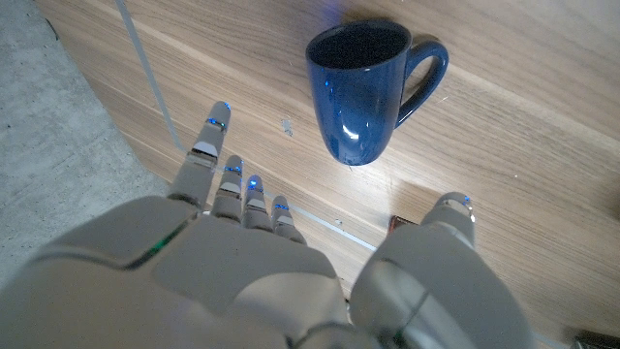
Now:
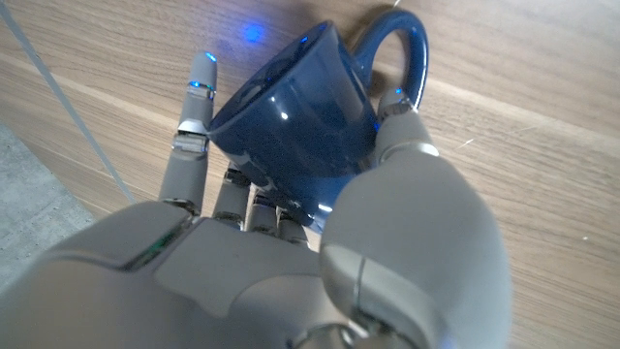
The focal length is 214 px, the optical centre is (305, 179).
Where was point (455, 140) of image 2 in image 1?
[436, 97]
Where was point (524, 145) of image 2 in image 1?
[480, 103]
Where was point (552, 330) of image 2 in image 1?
[493, 254]
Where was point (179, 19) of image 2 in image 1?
out of view
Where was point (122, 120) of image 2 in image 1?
[184, 64]
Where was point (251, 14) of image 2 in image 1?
out of view
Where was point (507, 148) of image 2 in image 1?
[469, 105]
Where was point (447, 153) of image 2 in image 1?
[430, 106]
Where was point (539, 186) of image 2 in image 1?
[488, 135]
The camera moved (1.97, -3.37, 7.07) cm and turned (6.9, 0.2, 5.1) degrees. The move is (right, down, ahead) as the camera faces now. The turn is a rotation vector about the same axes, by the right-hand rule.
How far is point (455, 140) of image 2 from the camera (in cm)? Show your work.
In image 1: (436, 97)
Lens distortion: small, but non-square pixels can throw off triangulation
Estimated depth ~ 13.5 cm
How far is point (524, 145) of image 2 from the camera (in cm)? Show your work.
In image 1: (480, 103)
Lens distortion: small
Corrected for the turn = (480, 103) rotated by (-6.9, -0.2, -5.1) degrees = (466, 117)
Disparity in x = 466 - 524 = -58 px
Pixels from centre = 466 - 305 = 161 px
Depth = (focal length * move right - pixels from centre * move ahead) / disparity = (214 * 1.97 - 161 * 7.07) / (-58) = (421.58 - 1138.27) / (-58) = -716.69 / (-58) = 12.4 cm
